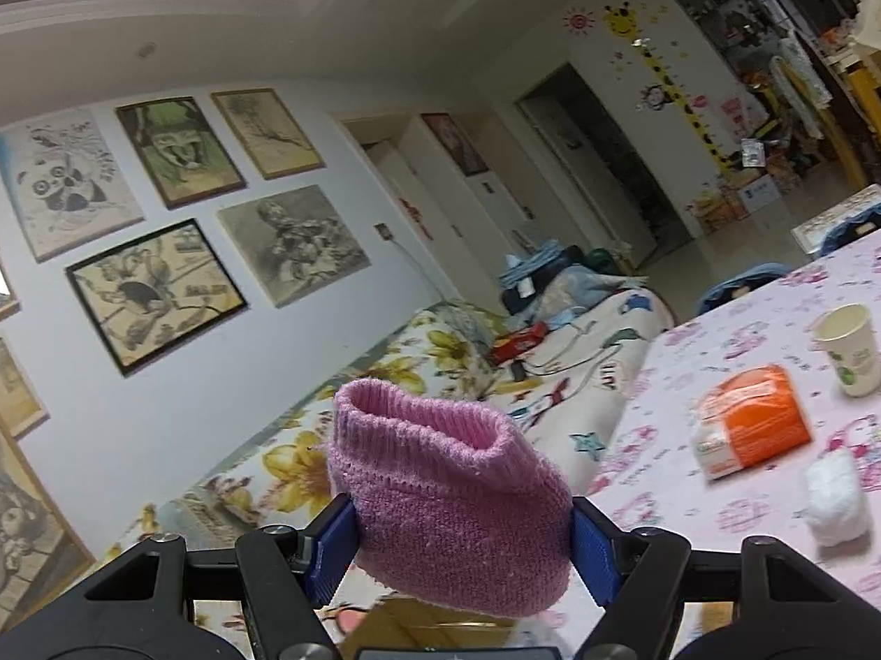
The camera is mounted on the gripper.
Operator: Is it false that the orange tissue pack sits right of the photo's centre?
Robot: no
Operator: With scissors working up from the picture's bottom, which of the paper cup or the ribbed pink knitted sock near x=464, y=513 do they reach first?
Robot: the ribbed pink knitted sock
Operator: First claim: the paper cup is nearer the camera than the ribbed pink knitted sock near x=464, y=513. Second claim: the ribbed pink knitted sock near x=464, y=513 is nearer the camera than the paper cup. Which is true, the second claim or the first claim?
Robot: the second claim
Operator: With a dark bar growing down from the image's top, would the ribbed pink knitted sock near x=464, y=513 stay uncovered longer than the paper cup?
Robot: yes
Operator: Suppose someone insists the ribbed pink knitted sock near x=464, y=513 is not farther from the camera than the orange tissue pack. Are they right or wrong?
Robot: right
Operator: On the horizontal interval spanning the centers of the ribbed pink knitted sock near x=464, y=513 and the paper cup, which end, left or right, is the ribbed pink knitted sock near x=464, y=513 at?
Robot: left
